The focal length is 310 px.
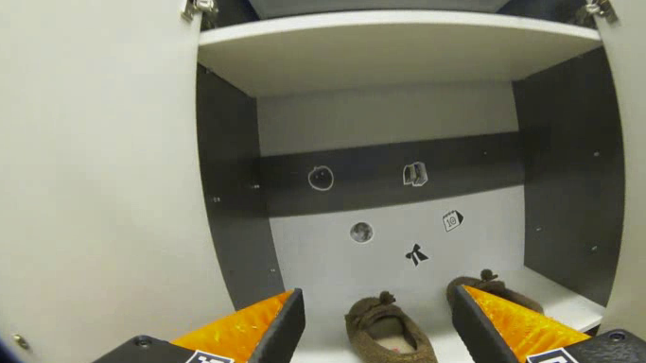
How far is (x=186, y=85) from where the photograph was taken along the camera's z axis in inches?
8.60

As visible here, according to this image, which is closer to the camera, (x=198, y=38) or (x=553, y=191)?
(x=198, y=38)

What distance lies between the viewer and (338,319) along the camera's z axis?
0.50m

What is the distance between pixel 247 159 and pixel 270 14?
0.928 ft

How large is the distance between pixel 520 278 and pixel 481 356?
0.53 meters

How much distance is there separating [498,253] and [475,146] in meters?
0.26

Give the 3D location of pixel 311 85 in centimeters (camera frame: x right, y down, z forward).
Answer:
(-2.3, -17.2, 46.0)

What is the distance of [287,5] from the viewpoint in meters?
0.41

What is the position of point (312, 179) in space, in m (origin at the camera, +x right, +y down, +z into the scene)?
(-0.019, -0.004, 0.527)

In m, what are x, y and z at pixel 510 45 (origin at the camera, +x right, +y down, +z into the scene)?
(0.224, -0.192, 0.284)

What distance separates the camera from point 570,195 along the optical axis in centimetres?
35.7

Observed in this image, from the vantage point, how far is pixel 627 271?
0.22 meters

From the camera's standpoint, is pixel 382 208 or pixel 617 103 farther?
pixel 382 208

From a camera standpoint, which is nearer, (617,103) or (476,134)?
(617,103)

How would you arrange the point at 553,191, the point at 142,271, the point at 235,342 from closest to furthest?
the point at 235,342, the point at 142,271, the point at 553,191

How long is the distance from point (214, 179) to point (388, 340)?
0.30m

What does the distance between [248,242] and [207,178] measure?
146 mm

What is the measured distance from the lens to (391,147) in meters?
0.52

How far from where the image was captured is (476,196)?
1.705 ft

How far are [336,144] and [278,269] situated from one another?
0.28m

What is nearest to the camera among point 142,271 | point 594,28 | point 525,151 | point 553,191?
point 142,271

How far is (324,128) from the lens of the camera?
51.8cm

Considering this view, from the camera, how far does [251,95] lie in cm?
47.0
